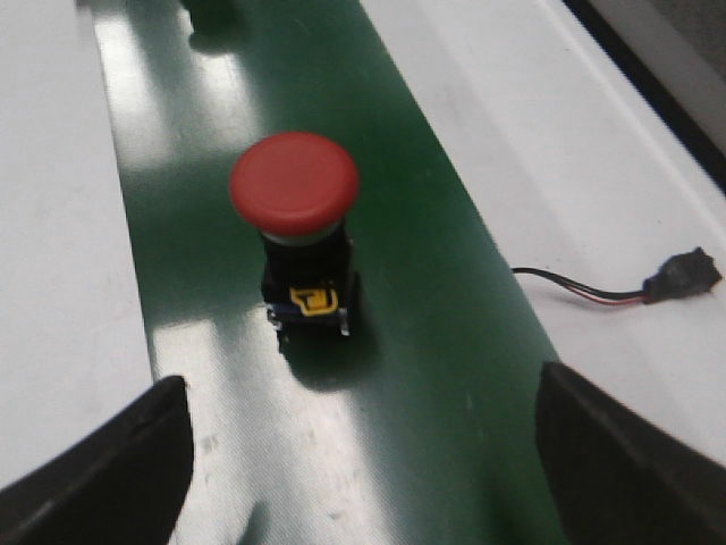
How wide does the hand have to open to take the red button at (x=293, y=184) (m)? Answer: 0.029 m
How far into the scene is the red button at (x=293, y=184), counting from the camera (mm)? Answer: 125 mm
